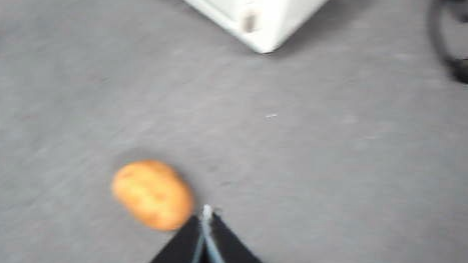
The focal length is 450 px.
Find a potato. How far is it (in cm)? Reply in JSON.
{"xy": [150, 194], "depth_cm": 47.0}
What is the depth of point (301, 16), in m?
0.604
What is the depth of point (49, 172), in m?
0.525
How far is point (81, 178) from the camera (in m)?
0.525
